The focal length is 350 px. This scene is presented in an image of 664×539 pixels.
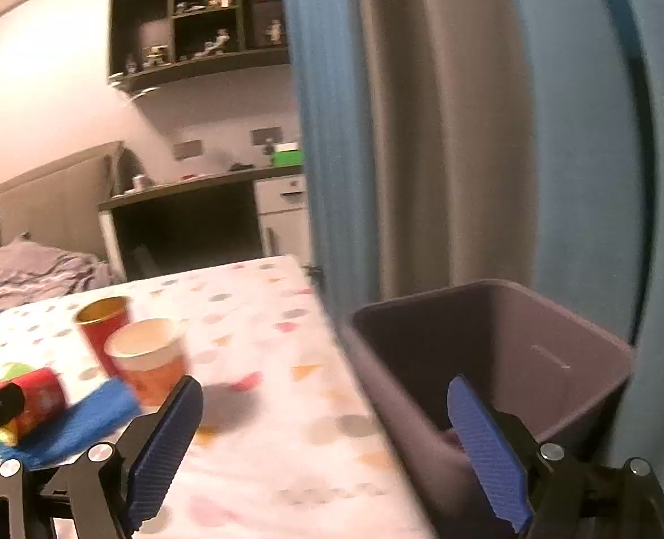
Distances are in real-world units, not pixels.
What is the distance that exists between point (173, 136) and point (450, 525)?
6.742ft

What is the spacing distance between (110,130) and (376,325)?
2.006 metres

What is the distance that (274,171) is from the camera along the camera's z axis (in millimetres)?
1399

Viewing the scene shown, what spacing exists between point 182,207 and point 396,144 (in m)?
1.367

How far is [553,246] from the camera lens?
32.2 centimetres

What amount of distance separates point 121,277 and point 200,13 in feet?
4.447

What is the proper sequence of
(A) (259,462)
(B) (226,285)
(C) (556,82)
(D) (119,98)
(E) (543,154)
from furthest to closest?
1. (D) (119,98)
2. (B) (226,285)
3. (E) (543,154)
4. (C) (556,82)
5. (A) (259,462)

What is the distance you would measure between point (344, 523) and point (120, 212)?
1594mm

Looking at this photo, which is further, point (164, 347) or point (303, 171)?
point (303, 171)

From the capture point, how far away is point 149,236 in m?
1.613

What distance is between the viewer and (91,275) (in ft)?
4.109

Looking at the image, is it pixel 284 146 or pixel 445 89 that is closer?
pixel 445 89

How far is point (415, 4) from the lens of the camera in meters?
0.380

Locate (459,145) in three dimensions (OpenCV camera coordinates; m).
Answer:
(0.153, -0.151, 0.384)

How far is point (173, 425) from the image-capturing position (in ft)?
0.274

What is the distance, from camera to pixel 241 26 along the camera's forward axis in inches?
55.20

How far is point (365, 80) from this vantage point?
53.1cm

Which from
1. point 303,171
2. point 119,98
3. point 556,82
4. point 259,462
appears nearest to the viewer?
point 259,462

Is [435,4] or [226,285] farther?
[226,285]

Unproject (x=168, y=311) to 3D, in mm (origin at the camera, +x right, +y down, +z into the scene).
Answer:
(-255, 62, 502)

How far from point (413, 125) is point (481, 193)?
0.472 feet

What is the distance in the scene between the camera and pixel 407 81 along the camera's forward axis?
0.429m

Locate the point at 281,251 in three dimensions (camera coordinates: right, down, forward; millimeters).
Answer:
(-215, -80, 1498)
